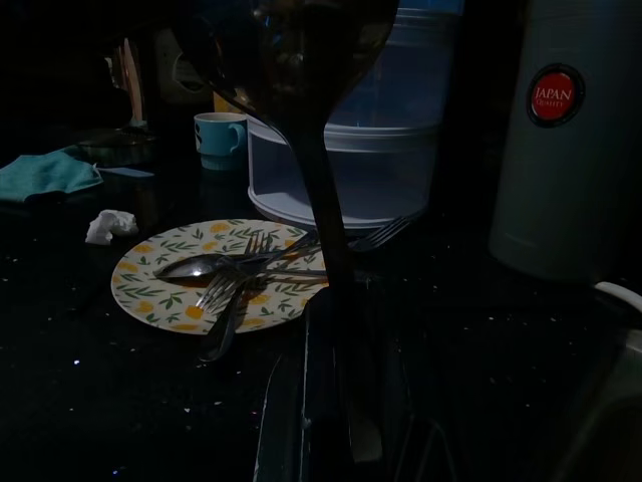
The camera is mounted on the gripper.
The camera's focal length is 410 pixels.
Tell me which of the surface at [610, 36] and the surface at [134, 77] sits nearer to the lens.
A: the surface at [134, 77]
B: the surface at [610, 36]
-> B
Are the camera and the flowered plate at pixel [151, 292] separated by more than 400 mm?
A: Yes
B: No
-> B
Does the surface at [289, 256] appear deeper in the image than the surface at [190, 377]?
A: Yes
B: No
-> A
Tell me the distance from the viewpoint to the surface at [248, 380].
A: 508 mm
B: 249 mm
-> B
